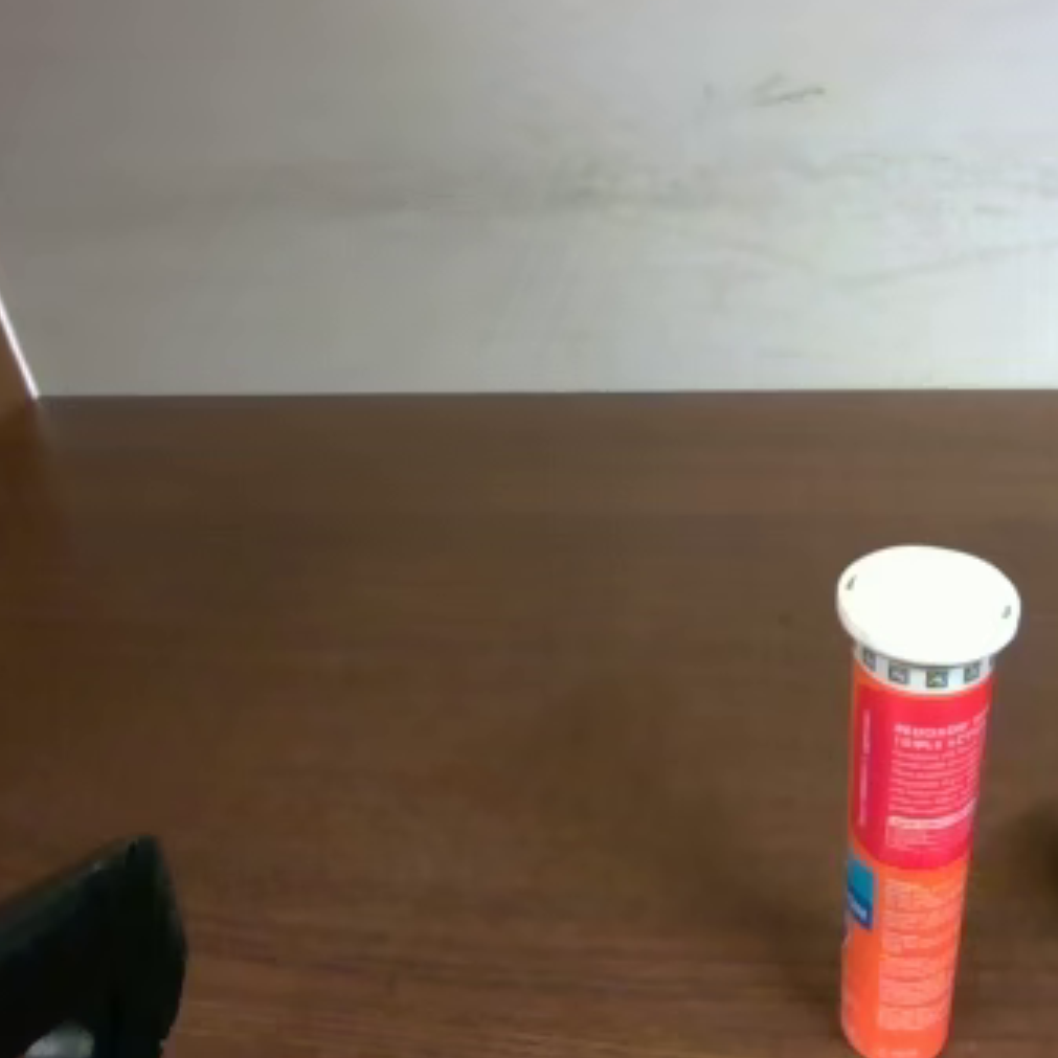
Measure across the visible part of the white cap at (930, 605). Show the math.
True size ≈ 3.2 cm
Edges: (839, 605), (1018, 605)
Size in pixels = 1018 - 839 = 179 px
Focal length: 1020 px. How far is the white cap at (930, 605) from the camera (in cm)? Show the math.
Depth = focal length * true size / size in pixels = 1020 * 3.2 / 179 = 18.2 cm
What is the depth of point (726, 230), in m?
0.58
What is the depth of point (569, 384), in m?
0.65
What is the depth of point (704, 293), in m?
0.60
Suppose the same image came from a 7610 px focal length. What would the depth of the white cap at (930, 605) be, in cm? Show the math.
Depth = focal length * true size / size in pixels = 7610 * 3.2 / 179 = 136.0 cm
